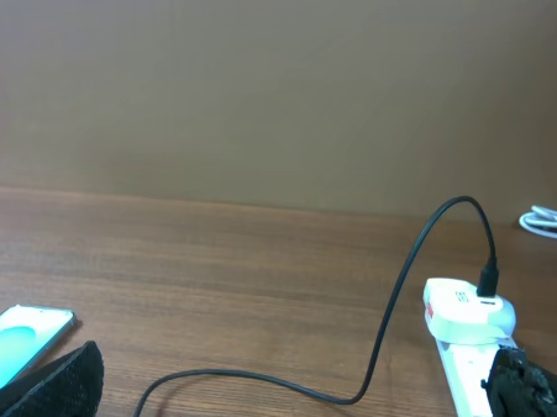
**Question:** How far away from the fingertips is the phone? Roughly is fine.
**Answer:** ~35 cm

